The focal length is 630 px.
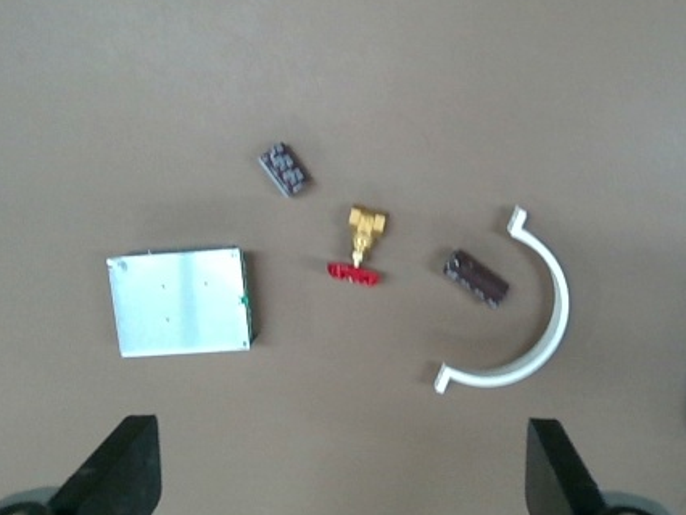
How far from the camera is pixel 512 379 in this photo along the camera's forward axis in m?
0.620

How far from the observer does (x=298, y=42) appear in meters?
0.595

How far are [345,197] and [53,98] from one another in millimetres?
305

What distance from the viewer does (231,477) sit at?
68.9 cm

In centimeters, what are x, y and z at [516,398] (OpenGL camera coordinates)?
(18.0, -14.6, -64.7)

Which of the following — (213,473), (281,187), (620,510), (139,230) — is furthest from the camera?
(213,473)

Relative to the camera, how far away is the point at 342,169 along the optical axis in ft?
2.019

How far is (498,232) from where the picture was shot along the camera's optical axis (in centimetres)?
61.5

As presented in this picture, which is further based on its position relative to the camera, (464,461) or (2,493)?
(2,493)

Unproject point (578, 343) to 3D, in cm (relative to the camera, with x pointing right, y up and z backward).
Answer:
(24.2, -8.8, -63.0)

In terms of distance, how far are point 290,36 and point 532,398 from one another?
17.29 inches

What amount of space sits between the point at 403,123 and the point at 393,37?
8.2 centimetres

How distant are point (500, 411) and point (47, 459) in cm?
48.6

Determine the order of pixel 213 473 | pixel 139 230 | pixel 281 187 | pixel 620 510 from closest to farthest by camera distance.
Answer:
pixel 620 510 → pixel 281 187 → pixel 139 230 → pixel 213 473

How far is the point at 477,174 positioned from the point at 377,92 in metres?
0.127

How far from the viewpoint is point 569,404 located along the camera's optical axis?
64.4 centimetres

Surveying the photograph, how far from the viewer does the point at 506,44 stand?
57.9cm

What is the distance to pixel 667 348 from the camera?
62.3 centimetres

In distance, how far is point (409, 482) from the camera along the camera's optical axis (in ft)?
2.213

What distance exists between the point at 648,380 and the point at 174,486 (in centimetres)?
51.2

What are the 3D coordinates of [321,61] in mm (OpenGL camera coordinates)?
(-21, 190, -596)

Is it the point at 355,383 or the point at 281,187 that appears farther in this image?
the point at 355,383

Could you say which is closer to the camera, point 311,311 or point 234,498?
point 311,311
